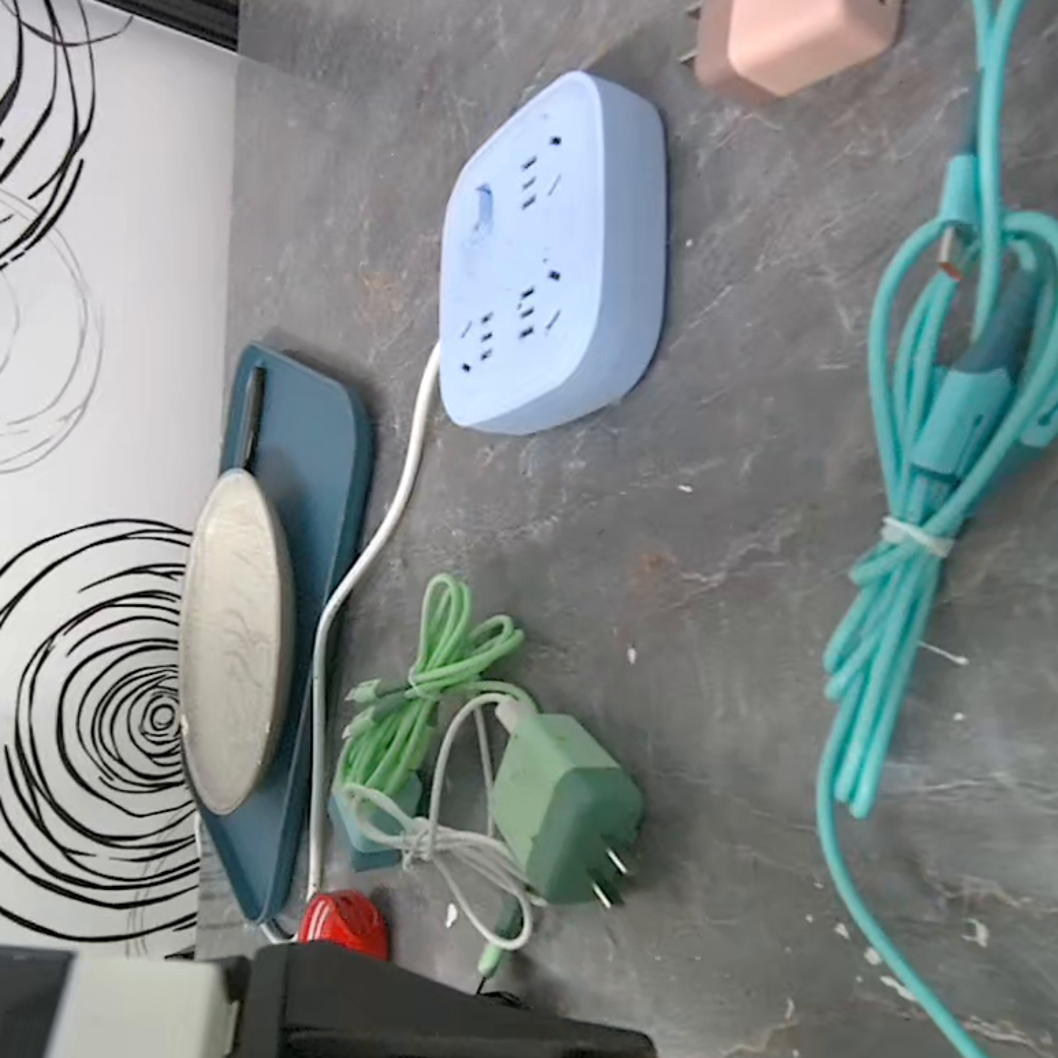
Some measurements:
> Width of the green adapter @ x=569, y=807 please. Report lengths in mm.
It measures about 51 mm.
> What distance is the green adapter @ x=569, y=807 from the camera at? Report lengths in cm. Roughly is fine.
Around 28 cm.
